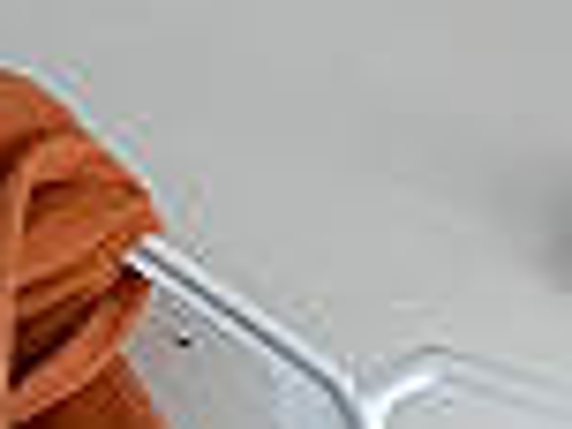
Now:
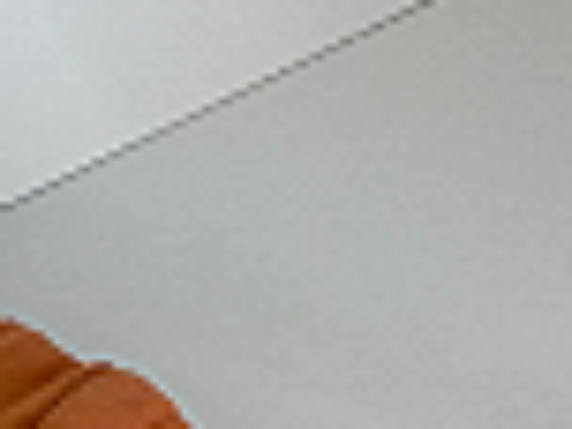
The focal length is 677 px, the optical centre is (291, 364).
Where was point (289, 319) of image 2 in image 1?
[207, 53]
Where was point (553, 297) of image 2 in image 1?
[488, 22]
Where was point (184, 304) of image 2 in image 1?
[91, 39]
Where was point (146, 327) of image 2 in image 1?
[51, 65]
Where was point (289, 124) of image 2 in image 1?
out of view
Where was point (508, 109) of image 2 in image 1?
out of view
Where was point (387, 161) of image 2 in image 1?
out of view
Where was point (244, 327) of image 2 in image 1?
[158, 62]
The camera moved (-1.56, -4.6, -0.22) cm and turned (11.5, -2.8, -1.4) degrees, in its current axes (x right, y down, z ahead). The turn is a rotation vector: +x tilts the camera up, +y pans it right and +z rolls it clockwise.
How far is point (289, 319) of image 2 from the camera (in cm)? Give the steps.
Same point in image 1: (207, 53)
Lens distortion: small
With the camera's turn undone = (207, 53) rotated by (-11.5, 2.8, 1.4) degrees = (250, 205)
Disparity in y = 205 - 319 = -114 px
Pixels from centre = 205 - 364 = -159 px
Depth = (focal length * move down - pixels from centre * move ahead) / disparity = (677 * (-4.6) - (-159) * (-0.22)) / (-114) = (-3114.2 - 34.98) / (-114) = -3149.18 / (-114) = 27.6 cm
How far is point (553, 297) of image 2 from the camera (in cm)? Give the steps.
Same point in image 1: (488, 22)
Lens distortion: small
With the camera's turn undone = (488, 22) rotated by (-11.5, 2.8, 1.4) degrees = (515, 180)
Disparity in y = 180 - 297 = -117 px
Pixels from centre = 180 - 364 = -184 px
Depth = (focal length * move down - pixels from centre * move ahead) / disparity = (677 * (-4.6) - (-184) * (-0.22)) / (-117) = (-3114.2 - 40.48) / (-117) = -3154.68 / (-117) = 27.0 cm
